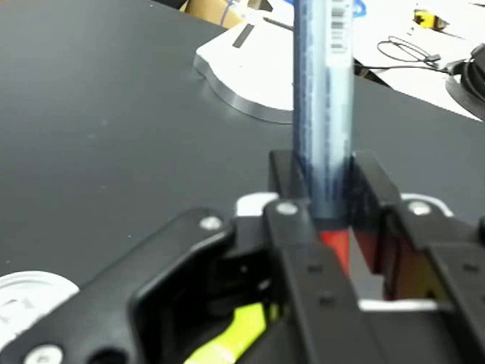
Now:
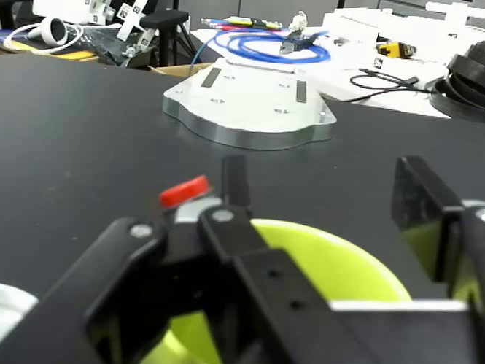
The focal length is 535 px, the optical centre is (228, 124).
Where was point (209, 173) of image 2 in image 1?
[223, 143]
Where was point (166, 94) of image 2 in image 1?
[198, 51]
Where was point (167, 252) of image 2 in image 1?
on the gripper
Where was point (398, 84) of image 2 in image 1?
[420, 59]
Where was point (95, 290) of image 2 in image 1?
on the gripper
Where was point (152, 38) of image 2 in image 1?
out of view
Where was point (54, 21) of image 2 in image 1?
out of view
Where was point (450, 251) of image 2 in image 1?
on the gripper
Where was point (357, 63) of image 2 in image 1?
[389, 26]
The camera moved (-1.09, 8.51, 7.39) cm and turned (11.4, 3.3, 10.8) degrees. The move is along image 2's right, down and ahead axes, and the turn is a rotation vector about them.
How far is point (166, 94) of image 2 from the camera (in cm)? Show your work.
Match in image 1: (198, 51)
Lens distortion: small
Corrected for the turn = (198, 51) rotated by (-11.4, -3.3, -10.8) degrees = (164, 167)
Disparity in y = 167 - 94 = 73 px
Pixels from centre = 167 - 124 = 43 px
Depth = (focal length * move down - pixels from centre * move ahead) / disparity = (535 * 8.51 - 43 * 7.39) / 73 = (4552.85 - 317.77) / 73 = 4235.08 / 73 = 58.0 cm
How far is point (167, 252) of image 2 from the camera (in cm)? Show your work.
Match in image 1: it moves with the camera, so can't triangulate
Estimated depth: about 11.7 cm
